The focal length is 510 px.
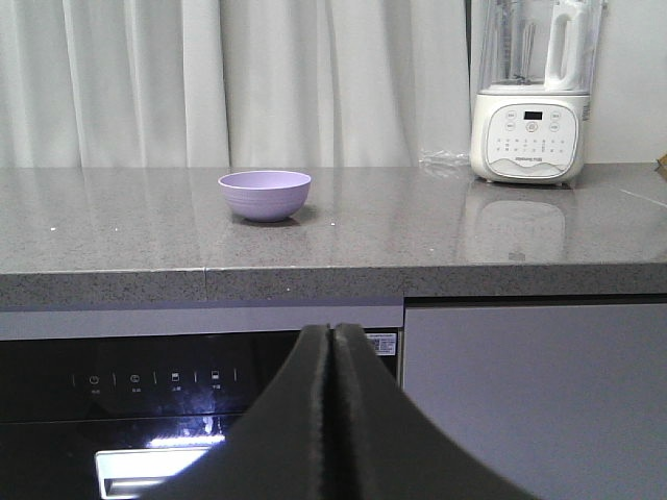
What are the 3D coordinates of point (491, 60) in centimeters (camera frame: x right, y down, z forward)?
(32.7, -36.0, 108.2)

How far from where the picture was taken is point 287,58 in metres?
1.126

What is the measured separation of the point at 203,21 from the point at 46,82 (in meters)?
0.364

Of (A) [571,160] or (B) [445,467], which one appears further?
(A) [571,160]

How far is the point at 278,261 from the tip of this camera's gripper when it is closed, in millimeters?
478

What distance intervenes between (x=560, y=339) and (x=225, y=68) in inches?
33.89

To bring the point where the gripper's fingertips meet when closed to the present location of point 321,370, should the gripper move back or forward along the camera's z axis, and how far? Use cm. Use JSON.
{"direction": "back", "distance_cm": 2.6}

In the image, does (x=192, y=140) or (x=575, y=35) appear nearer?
(x=575, y=35)

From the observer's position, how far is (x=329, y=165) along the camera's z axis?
1196 mm

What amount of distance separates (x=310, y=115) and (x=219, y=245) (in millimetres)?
598

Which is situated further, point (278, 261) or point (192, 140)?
point (192, 140)

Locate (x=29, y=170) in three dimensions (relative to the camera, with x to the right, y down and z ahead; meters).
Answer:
(-0.657, -0.138, 1.129)

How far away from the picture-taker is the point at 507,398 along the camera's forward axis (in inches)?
26.02

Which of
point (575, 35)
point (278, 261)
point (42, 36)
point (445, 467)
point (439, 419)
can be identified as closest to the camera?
point (445, 467)

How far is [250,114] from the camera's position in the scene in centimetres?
117.0

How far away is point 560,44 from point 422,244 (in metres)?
0.526

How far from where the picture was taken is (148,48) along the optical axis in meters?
1.097

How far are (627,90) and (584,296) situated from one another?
776mm

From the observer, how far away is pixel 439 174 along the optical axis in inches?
43.31

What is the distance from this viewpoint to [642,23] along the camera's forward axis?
1.137 m

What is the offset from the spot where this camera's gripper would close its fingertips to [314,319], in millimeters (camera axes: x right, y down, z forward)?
(-23, 72, 495)

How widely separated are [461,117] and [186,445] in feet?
2.914

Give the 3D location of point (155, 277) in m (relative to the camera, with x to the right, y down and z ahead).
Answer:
(-0.194, 0.048, 0.569)

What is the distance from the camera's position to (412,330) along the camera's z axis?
0.626 m

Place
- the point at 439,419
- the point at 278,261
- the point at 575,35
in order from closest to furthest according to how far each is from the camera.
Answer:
the point at 278,261 → the point at 439,419 → the point at 575,35

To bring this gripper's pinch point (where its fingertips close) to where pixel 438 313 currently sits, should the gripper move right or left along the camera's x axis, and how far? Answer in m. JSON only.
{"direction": "right", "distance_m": 0.124}

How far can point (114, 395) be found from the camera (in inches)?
24.88
